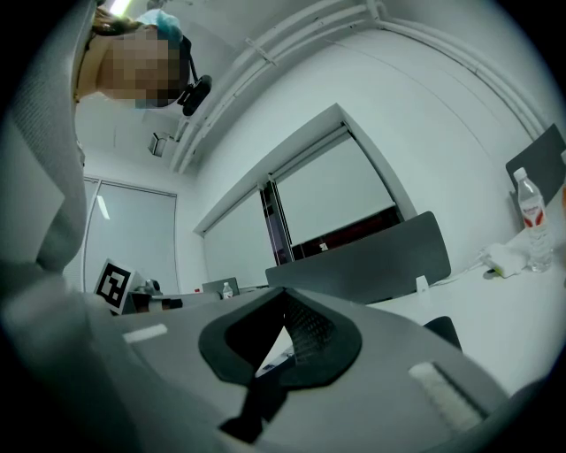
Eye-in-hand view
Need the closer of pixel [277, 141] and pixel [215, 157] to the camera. pixel [277, 141]
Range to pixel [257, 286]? around 40.8 inches
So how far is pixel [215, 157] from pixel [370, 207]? around 70.9 inches
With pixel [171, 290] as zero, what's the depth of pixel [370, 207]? around -22.5 inches
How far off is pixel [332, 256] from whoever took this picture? around 19.6 inches
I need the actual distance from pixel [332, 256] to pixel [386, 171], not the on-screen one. around 19.0 inches
